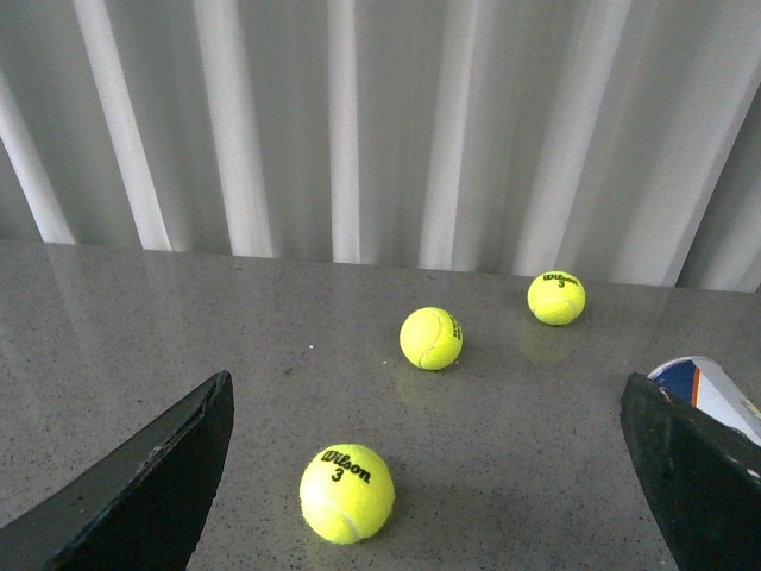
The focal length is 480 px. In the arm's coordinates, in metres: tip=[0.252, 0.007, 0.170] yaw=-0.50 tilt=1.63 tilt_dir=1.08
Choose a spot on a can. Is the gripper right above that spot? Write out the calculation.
Can: pixel (714, 390)
Where the gripper would land: below the picture
Offset right in the picture ≈ 0.227 m
Offset up in the picture ≈ 0.180 m
Picture right, in the arm's axes = (cos(yaw), sin(yaw)) = (cos(-0.50), sin(-0.50)) = (0.878, -0.479)
Picture up, in the arm's axes = (-sin(yaw), cos(yaw)) = (0.479, 0.878)
Move = offset right × picture right + offset up × picture up = 0.227 × (0.878, -0.479) + 0.180 × (0.479, 0.878) = (0.286, 0.049) m
New position = tip + move = (0.252, 0.007) + (0.286, 0.049) = (0.538, 0.056) m
Distance to move = √(0.286² + 0.049²) = 0.290 m
Lined up (within 0.02 m)? 0.290 ≥ 0.02, so no
